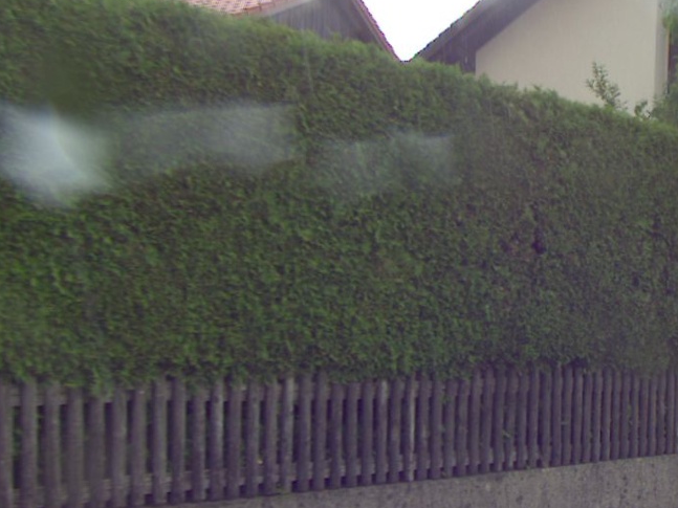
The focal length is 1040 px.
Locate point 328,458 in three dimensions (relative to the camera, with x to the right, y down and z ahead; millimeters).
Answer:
(-43, 960, 5115)

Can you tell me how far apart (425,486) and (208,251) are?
5.41 feet

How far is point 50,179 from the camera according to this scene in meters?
4.44

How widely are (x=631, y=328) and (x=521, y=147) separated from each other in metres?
1.35

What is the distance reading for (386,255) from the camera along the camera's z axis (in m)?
5.26

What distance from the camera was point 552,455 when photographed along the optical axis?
5.99m

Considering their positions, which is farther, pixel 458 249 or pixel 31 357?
pixel 458 249

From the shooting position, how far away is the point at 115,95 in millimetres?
4624

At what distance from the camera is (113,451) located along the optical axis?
4941 mm

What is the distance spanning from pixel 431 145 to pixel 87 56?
5.71ft

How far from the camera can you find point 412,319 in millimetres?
5343

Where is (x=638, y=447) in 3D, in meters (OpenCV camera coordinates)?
(1.90, 1.18, 6.36)

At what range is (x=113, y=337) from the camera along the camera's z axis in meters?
4.54

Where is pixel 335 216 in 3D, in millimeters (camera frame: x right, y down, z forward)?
(1, -171, 5097)

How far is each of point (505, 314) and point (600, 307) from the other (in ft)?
2.55

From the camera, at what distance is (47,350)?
4.43 meters

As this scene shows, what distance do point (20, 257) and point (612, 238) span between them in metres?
3.34

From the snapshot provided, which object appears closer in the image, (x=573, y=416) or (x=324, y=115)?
(x=324, y=115)

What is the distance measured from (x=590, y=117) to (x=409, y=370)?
195cm

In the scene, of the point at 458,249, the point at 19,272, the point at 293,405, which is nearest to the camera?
the point at 19,272

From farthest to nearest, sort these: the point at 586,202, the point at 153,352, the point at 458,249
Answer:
the point at 586,202, the point at 458,249, the point at 153,352

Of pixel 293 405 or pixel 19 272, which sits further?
pixel 293 405

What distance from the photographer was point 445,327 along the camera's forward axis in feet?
17.8
